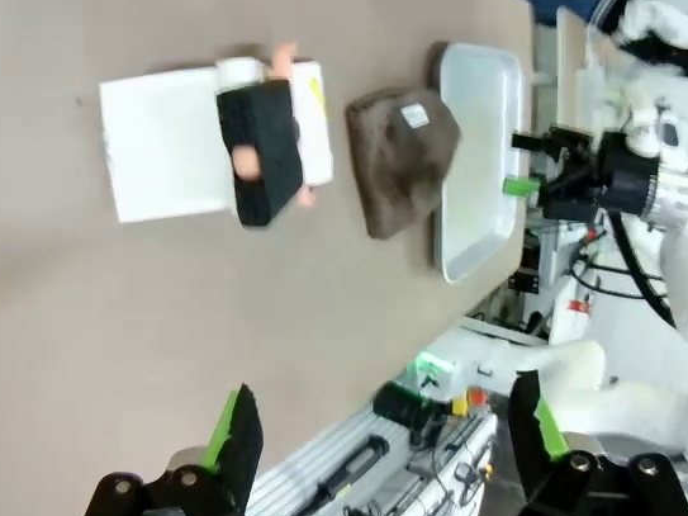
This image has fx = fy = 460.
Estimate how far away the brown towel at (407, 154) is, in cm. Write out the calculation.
Physical size: about 16.0 cm
Edge pixels: (396, 89), (418, 218)
Size in pixels = sqrt((418 - 396)^2 + (218 - 89)^2) = 131 px
Distance from the camera = focal length * physical size / size in pixels = 460 * 16.0 / 131 = 56.2 cm
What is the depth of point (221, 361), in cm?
41.5
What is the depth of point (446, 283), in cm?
73.9
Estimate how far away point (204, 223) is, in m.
0.37
